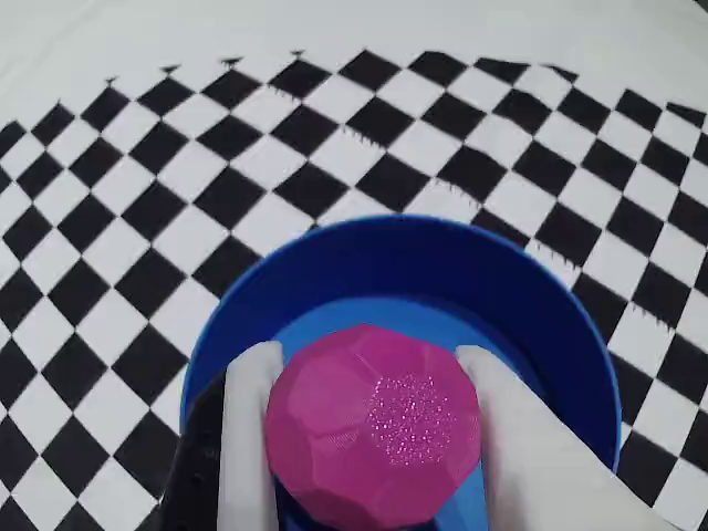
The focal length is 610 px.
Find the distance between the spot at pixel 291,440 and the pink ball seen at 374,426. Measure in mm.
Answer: approx. 13 millimeters
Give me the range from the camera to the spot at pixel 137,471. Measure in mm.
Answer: approx. 151 millimeters
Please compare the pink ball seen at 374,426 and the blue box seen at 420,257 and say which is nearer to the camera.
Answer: the pink ball
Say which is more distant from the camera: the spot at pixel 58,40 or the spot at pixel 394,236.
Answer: the spot at pixel 58,40
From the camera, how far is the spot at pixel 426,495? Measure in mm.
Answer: approx. 82 millimeters
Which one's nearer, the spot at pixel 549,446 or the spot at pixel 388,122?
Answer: the spot at pixel 549,446
